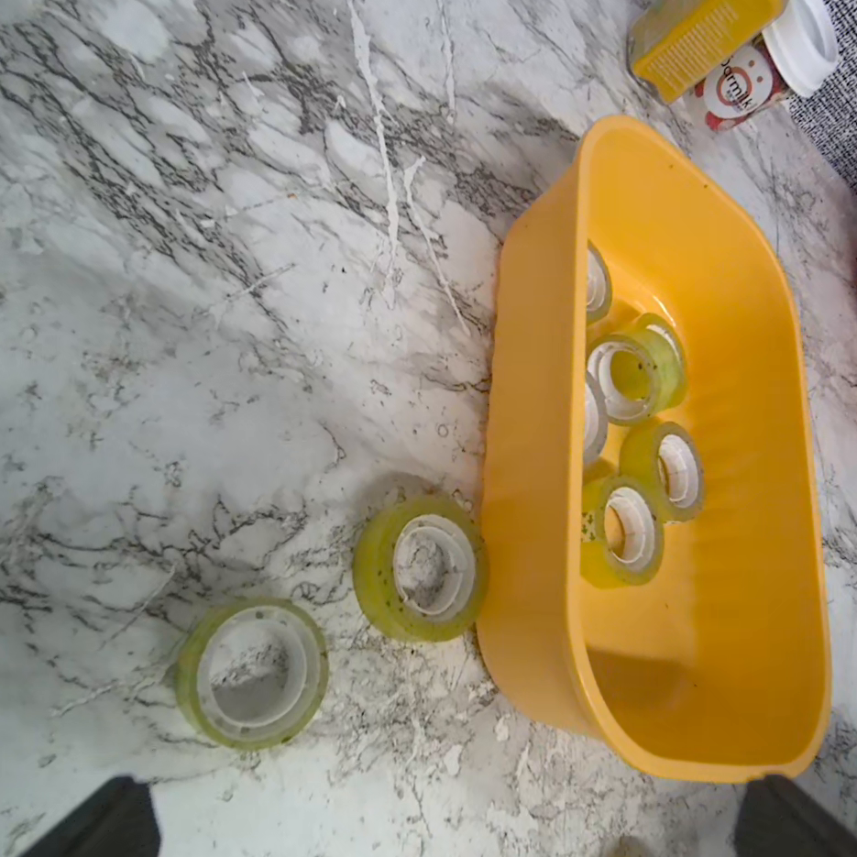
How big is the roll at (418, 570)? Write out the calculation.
Physical size ~ 4.8 cm
Opposite edges: (354, 581), (486, 559)
Size in pixels = sqrt((486 - 354)**2 + (581 - 559)**2) = 134 px
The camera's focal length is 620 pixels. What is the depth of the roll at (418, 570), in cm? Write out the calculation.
Distance = focal length * physical size / size in pixels = 620 * 4.8 / 134 = 22.2 cm
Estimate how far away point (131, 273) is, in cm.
18.8
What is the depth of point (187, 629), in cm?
17.8
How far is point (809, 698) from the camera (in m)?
0.254
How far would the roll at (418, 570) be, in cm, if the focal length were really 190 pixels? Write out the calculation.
Distance = focal length * physical size / size in pixels = 190 * 4.8 / 134 = 6.8 cm
